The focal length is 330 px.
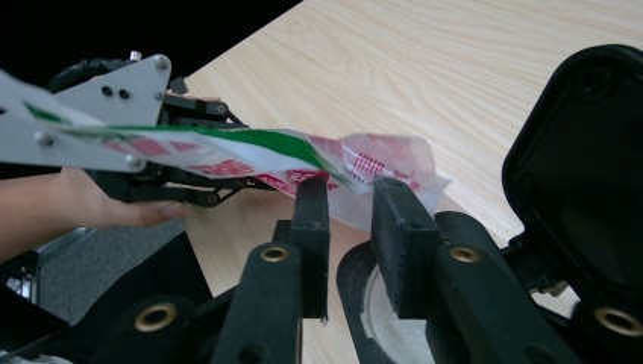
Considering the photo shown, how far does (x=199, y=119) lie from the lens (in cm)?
22.6

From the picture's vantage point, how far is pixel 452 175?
26.0 cm

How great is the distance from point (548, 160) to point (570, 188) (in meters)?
0.013

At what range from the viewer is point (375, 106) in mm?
326

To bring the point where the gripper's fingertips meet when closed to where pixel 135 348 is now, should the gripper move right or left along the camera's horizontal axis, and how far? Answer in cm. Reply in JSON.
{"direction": "left", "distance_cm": 3.7}

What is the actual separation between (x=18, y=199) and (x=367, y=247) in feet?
0.869

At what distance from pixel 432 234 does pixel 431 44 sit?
0.333 m

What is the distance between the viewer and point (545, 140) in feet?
0.392

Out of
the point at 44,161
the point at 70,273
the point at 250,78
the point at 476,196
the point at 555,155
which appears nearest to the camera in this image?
the point at 555,155

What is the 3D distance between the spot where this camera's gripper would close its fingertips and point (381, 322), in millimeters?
68

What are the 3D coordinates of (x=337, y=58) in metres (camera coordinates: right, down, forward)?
(0.019, -0.146, 0.390)

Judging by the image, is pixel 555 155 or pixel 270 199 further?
pixel 270 199

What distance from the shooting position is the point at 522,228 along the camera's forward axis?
222 mm

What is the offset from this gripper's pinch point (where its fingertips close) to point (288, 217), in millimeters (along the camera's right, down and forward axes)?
(-36, 24, 172)

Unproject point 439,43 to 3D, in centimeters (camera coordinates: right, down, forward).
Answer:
(12.6, -14.8, 35.0)

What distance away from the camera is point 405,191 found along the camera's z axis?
95 mm

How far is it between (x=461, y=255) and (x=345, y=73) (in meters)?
0.329

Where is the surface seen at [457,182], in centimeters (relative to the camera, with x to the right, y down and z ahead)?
(10.6, 0.1, 25.6)

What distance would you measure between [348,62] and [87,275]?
128.4 centimetres

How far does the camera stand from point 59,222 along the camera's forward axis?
0.250 m

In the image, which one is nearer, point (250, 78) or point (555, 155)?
point (555, 155)

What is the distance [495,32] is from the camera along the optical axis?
33.4 centimetres

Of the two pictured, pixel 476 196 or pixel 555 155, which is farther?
pixel 476 196

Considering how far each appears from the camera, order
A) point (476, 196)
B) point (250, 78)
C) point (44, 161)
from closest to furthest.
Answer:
point (44, 161) → point (476, 196) → point (250, 78)

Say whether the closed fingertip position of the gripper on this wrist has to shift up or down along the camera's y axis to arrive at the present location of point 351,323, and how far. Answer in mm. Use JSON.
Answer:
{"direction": "down", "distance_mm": 55}

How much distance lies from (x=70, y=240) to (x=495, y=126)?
1552 mm

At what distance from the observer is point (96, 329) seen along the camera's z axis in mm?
357
